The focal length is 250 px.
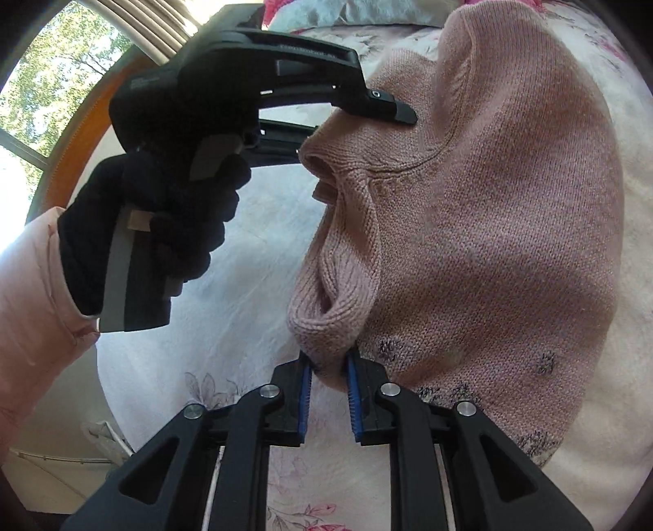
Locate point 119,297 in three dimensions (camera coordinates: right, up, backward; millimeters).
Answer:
(-88, -9, -79)

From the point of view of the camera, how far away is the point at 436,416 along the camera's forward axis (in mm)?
67

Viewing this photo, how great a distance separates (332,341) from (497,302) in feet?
0.255

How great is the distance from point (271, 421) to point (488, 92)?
20.9cm

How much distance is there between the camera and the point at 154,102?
0.062 meters

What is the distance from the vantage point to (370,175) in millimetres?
134

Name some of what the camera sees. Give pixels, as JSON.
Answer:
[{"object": "pale pink sleeve", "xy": [36, 294]}]

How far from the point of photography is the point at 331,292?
108 mm

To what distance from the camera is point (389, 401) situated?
70 mm

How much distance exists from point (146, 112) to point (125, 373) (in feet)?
1.140

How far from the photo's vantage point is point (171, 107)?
0.225 ft

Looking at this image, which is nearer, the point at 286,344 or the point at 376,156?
the point at 376,156

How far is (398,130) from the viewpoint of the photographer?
0.443 feet

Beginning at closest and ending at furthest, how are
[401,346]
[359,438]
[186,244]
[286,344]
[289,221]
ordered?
1. [359,438]
2. [186,244]
3. [401,346]
4. [286,344]
5. [289,221]

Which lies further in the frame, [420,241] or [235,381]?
[235,381]

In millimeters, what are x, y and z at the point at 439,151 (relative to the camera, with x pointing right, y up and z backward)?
(71, 78, -131)

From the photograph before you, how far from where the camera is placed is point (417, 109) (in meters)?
0.141

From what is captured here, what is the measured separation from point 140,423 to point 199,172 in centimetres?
33.2
